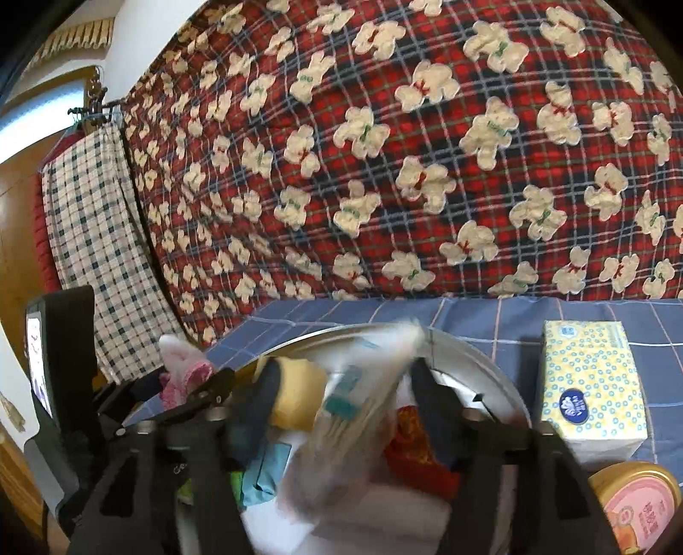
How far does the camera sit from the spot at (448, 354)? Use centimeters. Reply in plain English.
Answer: The camera sees the spot at (448, 354) at a depth of 21.4 cm.
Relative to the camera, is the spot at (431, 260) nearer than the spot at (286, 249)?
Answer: Yep
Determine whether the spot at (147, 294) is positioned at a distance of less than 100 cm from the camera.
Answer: Yep
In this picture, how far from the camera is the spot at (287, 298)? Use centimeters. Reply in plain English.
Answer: Relative to the camera, the spot at (287, 298) sits at a depth of 57.2 cm.
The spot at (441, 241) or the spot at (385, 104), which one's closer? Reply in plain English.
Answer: Of the spot at (385, 104) and the spot at (441, 241), the camera is closer to the spot at (385, 104).
